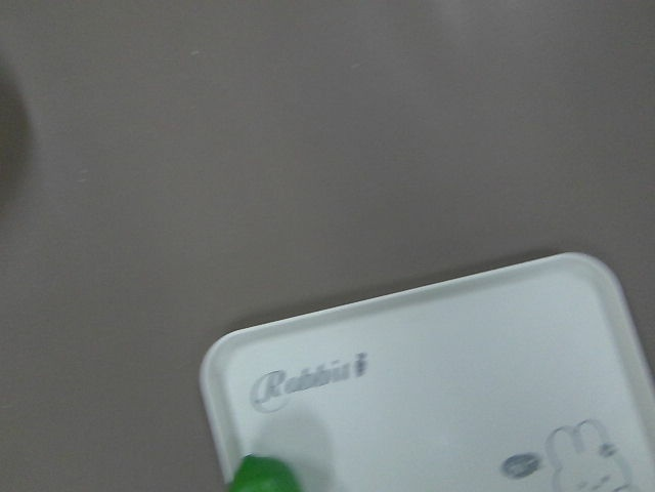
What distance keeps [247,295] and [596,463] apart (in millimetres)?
275

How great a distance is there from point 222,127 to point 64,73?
129 mm

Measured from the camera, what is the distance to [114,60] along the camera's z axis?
36.3 centimetres

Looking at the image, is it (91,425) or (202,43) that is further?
(202,43)

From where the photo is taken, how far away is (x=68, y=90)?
361 millimetres

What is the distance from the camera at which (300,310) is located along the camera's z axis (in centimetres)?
34.7

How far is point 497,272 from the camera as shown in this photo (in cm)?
34.3

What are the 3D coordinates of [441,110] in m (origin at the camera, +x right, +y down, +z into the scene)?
(0.086, -0.105, 0.361)

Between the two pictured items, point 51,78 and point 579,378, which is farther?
point 51,78

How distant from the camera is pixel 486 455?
334 millimetres

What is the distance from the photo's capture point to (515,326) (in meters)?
0.343

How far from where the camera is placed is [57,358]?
13.53 inches

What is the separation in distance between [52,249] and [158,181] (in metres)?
0.092

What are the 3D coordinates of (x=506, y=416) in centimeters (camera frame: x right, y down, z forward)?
(12.6, 11.9, 33.6)

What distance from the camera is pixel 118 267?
0.349m

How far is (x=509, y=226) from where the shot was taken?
13.90 inches

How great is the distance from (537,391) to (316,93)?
0.270 meters

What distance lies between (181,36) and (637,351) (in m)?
0.411

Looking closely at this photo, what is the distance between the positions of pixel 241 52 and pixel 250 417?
27.1 centimetres

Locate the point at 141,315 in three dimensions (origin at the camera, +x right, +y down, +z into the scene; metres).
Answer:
(-0.135, 0.048, 0.346)

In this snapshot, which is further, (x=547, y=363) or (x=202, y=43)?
(x=202, y=43)
